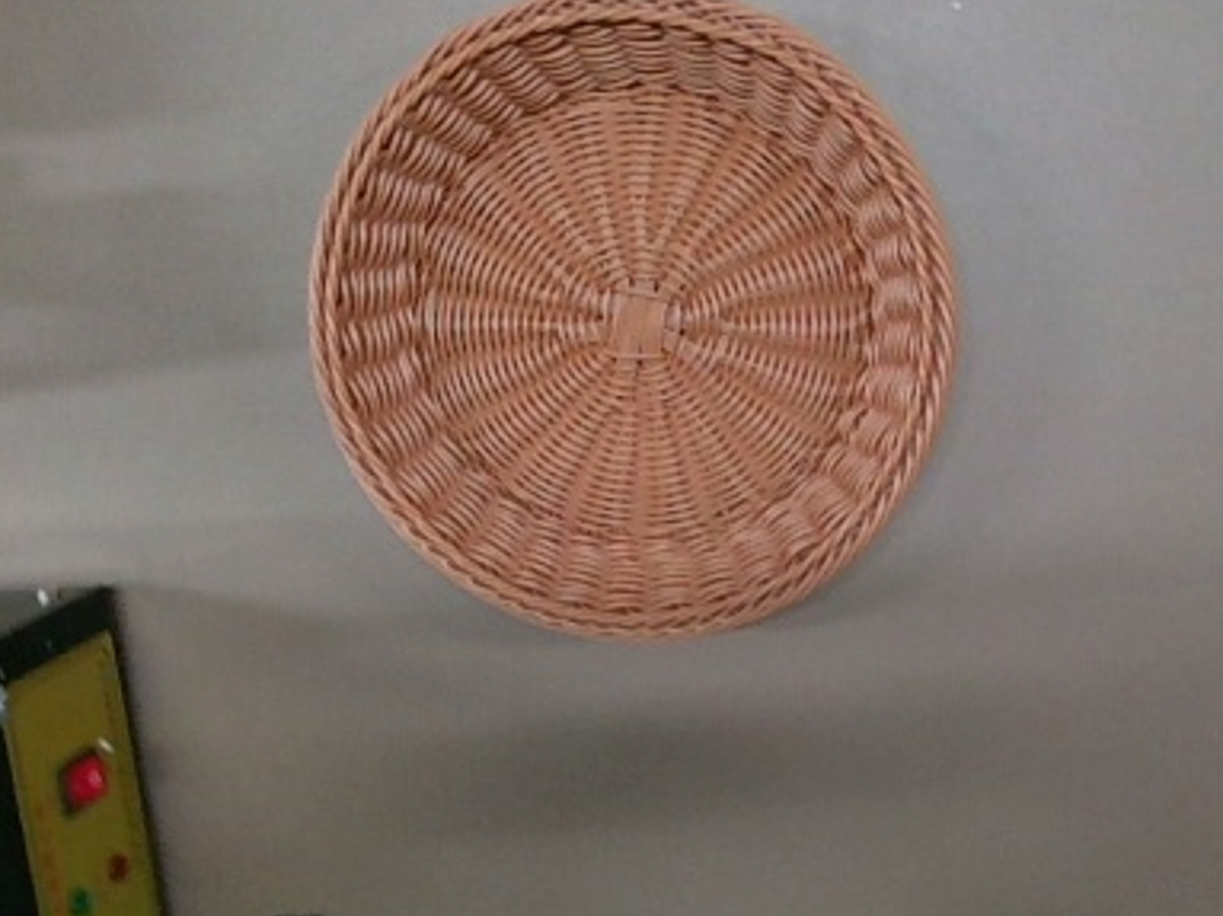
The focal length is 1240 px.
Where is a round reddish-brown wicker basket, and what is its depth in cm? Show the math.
Position in the image: (633, 288)
Edges: (314, 311), (953, 311)
Span in pixels = 953 - 314 = 639 px
Physical span ~ 28.9 cm
Depth = focal length * physical span / span in pixels = 1240 * 28.9 / 639 = 56.1 cm
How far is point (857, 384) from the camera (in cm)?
60.5
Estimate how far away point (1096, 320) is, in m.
0.620
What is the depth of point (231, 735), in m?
0.660
